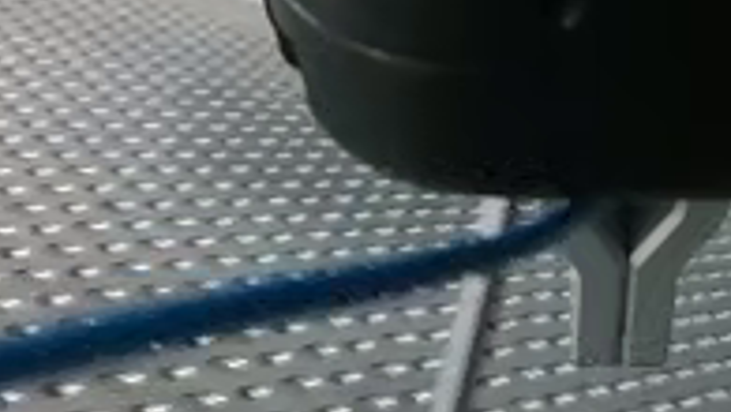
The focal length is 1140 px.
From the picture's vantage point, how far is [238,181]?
432 mm

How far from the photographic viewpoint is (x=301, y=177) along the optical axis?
44.9cm

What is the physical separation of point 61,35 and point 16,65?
0.184 feet

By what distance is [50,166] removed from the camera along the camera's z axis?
0.408 meters

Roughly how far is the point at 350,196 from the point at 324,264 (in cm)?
6.8

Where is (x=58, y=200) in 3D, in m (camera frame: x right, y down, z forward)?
(-0.096, -0.001, 0.382)

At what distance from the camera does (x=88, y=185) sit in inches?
15.74

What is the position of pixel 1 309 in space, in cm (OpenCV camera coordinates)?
(-9.3, 2.7, 31.3)

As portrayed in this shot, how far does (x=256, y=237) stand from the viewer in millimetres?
388

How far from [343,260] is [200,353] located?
0.088m

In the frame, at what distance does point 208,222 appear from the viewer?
39.1 centimetres

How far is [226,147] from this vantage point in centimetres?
46.1

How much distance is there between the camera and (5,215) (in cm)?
36.5

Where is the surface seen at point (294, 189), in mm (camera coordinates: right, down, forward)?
(-26, -6, 437)

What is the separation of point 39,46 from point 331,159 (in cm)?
14.3

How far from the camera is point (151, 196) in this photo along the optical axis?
40.1 centimetres

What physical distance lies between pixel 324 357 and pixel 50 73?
0.756 feet
